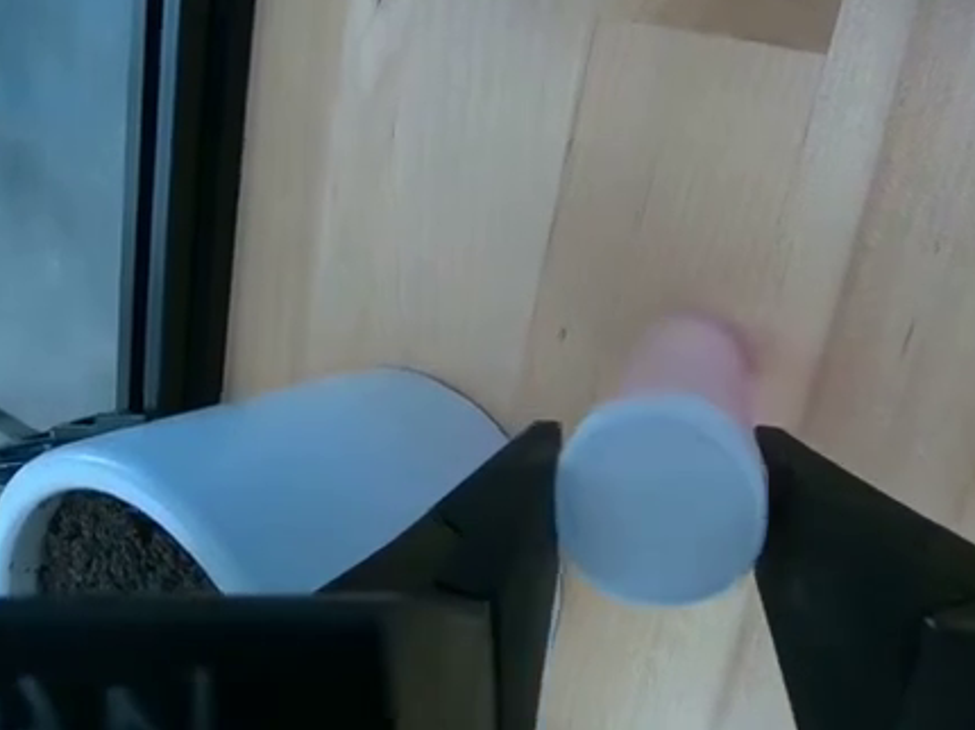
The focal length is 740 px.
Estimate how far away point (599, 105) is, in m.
0.153
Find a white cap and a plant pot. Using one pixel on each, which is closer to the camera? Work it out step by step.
White cap: pixel (660, 468), depth ≈ 8.5 cm
Plant pot: pixel (282, 479), depth ≈ 13.6 cm
Depths: 8.5 < 13.6
Answer: white cap
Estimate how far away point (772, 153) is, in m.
0.139
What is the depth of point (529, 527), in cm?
7.2
